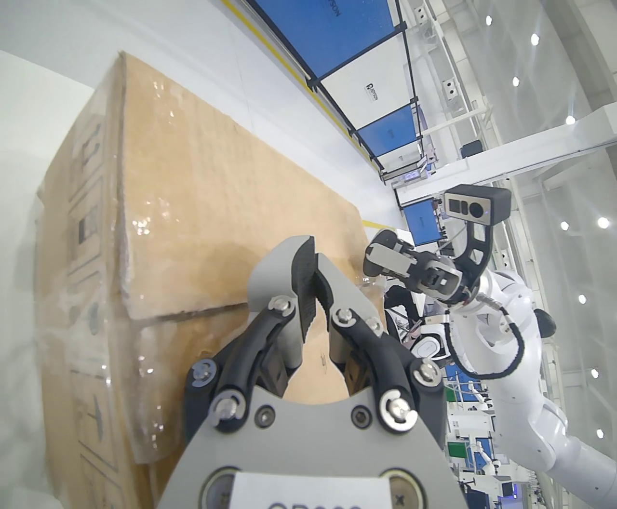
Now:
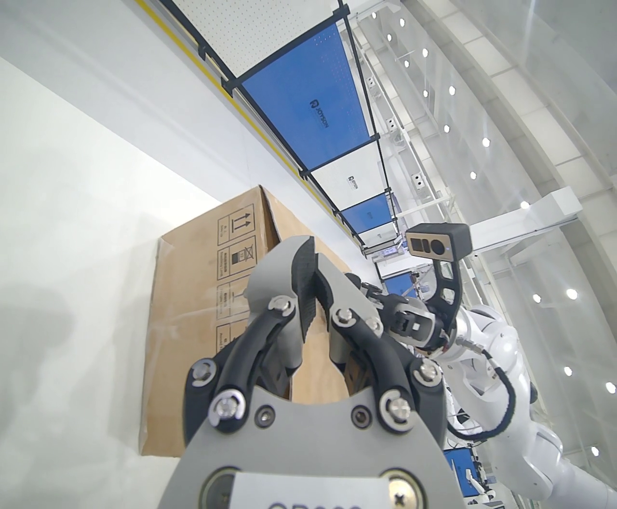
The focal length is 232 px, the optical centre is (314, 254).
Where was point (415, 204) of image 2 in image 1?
[445, 118]
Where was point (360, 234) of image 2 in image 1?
[379, 157]
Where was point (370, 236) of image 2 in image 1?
[391, 159]
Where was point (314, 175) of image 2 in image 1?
[325, 84]
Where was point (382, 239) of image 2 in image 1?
[403, 162]
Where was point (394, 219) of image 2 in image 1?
[419, 137]
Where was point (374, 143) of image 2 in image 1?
[399, 38]
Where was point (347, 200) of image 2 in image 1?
[365, 116]
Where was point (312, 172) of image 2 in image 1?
[322, 81]
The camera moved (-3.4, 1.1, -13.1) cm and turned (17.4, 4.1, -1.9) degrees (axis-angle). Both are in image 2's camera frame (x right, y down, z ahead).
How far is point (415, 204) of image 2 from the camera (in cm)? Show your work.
In image 1: (445, 118)
Lens distortion: small
Corrected for the turn = (445, 118) rotated by (-17.4, -4.1, 1.9) degrees = (414, 207)
Disparity in y = 207 - 204 = 3 px, too small to triangulate
Depth by eye ≈ 608.2 cm
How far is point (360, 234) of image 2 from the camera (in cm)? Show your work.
In image 1: (379, 157)
Lens distortion: small
Corrected for the turn = (379, 157) rotated by (-17.4, -4.1, 1.9) degrees = (359, 235)
Disparity in x = 359 - 360 = -1 px, too small to triangulate
Depth by eye ≈ 569.4 cm
